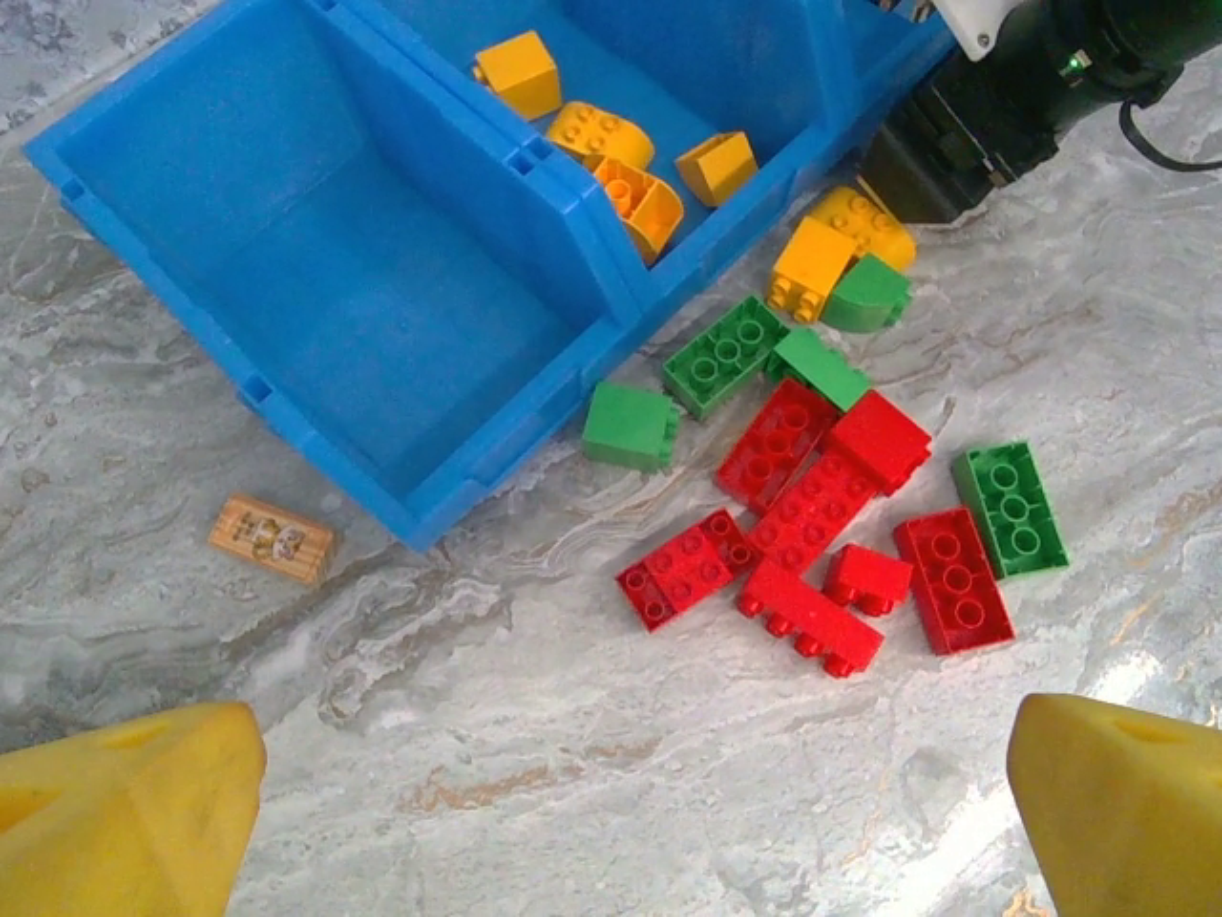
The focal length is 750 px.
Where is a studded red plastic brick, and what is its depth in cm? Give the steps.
Position in the image: (957, 593)
Edge pixels: (931, 517), (974, 646)
Apparent size = sqrt((974 - 931)**2 + (646 - 517)**2) = 136 px
Actual size ~ 6.2 cm
Depth = focal length * actual size / apparent size = 750 * 6.2 / 136 = 34.2 cm
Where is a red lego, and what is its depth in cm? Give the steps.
Position in the image: (867, 577)
Edge pixels: (829, 567), (906, 595)
Apparent size = sqrt((906 - 829)**2 + (595 - 567)**2) = 82 px
Actual size ~ 3.6 cm
Depth = focal length * actual size / apparent size = 750 * 3.6 / 82 = 32.9 cm
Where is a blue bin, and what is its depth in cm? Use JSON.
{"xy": [413, 285], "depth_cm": 42.6}
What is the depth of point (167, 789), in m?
0.08
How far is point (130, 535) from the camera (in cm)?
39.1
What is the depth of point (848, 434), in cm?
36.0
